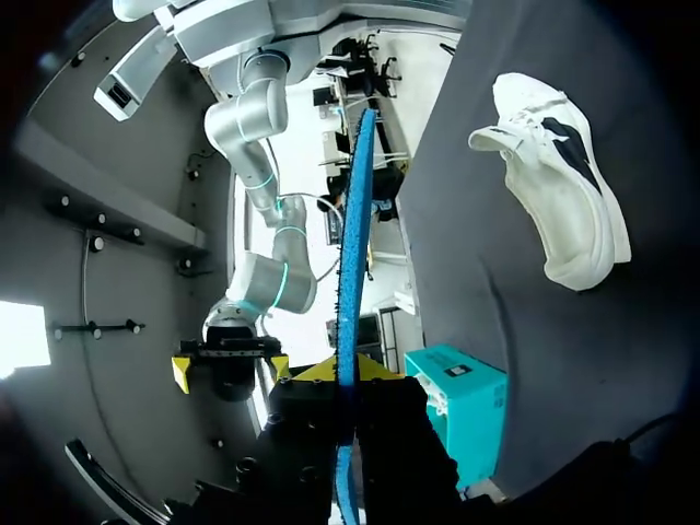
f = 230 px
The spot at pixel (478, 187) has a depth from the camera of 0.398 meters.
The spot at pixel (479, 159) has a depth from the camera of 0.367 meters.
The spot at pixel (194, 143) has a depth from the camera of 2.792 meters.
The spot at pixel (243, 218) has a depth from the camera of 3.124 meters.
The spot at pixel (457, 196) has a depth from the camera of 0.495 meters.
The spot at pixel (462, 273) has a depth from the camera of 0.537 meters.
